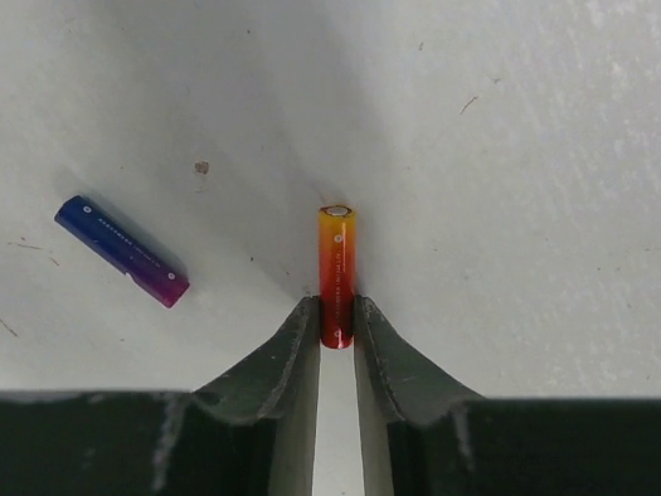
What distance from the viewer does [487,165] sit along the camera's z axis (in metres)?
0.13

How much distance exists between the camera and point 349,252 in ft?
0.45

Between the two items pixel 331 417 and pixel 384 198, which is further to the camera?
pixel 331 417

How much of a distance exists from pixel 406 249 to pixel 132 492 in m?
0.12

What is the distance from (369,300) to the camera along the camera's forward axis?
5.57 inches

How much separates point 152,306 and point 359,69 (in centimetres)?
10.2

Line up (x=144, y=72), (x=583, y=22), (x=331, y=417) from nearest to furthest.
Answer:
1. (x=583, y=22)
2. (x=144, y=72)
3. (x=331, y=417)

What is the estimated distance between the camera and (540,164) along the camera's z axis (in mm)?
123

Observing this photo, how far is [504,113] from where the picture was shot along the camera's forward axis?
120 millimetres

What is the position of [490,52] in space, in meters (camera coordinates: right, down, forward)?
(0.038, -0.046, 0.115)

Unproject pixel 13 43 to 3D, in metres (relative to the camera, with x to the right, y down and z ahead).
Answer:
(-0.085, -0.055, 0.134)

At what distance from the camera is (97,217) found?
0.15 meters

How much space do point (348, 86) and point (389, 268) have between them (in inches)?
2.06

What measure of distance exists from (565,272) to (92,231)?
136 mm

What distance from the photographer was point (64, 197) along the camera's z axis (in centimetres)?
15.2

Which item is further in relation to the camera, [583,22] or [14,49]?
[14,49]

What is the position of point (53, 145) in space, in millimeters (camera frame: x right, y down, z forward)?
(-81, -30, 145)

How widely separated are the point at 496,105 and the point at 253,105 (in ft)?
0.20

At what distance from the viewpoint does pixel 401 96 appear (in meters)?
0.12

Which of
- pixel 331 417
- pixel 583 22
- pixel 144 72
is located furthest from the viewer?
pixel 331 417

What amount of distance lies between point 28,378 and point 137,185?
0.335 ft

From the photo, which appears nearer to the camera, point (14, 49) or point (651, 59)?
point (651, 59)

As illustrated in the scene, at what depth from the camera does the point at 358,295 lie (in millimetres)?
148
